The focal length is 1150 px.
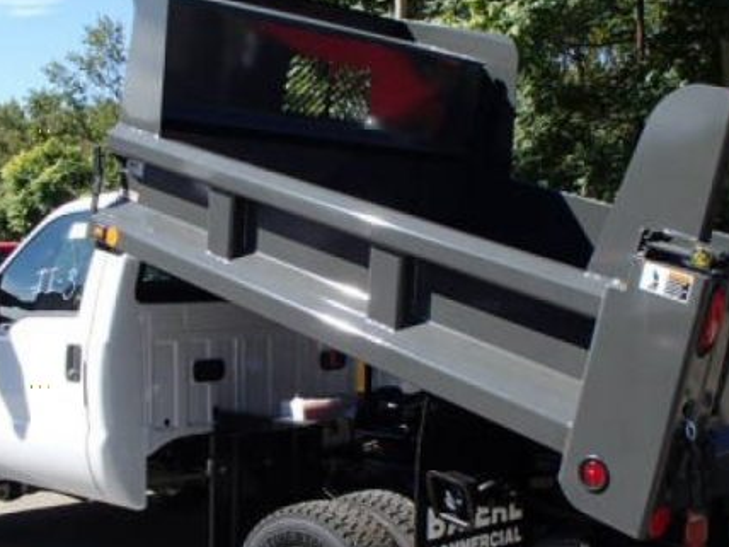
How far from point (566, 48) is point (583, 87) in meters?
1.07

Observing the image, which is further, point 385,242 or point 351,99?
point 351,99

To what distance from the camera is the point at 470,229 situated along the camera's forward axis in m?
6.00

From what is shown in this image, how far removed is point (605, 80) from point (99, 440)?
467 inches

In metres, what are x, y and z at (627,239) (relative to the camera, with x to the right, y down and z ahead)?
(0.75, -0.10, 3.28)

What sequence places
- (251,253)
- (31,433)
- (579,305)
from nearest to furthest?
1. (579,305)
2. (251,253)
3. (31,433)

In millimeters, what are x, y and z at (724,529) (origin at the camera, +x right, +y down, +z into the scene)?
(1236, 877, 3927)

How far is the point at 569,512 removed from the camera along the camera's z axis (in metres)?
4.12

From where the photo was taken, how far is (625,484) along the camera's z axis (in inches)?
127

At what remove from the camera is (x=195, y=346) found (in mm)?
5217

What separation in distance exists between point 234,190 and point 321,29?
5.07 ft

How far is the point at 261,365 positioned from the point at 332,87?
54.9 inches

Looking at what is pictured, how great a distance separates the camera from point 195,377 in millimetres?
5191

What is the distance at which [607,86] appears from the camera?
15347mm

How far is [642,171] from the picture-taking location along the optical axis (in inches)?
130

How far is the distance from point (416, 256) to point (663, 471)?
42.4 inches

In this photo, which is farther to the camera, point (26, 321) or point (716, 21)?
point (716, 21)

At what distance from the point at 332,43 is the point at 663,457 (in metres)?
3.08

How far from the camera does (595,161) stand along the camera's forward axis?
14.3 metres

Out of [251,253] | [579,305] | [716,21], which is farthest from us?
[716,21]

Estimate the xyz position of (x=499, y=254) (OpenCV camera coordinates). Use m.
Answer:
(0.42, -0.06, 3.61)

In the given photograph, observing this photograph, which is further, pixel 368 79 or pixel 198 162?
pixel 368 79

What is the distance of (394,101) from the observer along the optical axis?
5.82 meters
